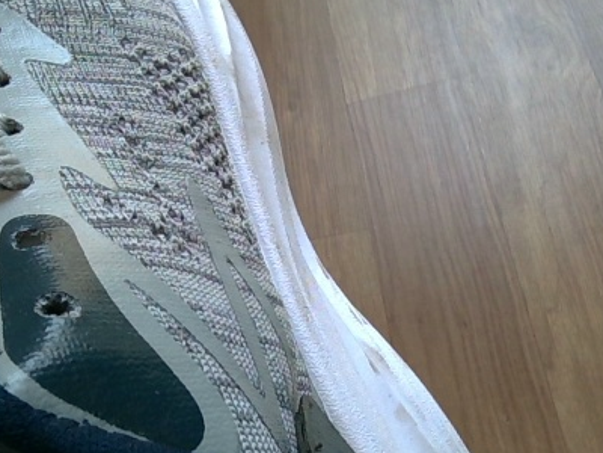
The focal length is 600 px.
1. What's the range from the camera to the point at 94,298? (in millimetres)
70 mm
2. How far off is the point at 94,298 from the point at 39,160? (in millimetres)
29 mm
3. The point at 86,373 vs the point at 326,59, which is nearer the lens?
the point at 86,373
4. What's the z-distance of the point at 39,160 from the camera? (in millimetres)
87 mm
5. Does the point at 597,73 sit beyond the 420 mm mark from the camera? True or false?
true
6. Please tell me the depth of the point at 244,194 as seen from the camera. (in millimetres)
136 mm
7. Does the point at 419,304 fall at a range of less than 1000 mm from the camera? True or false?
true
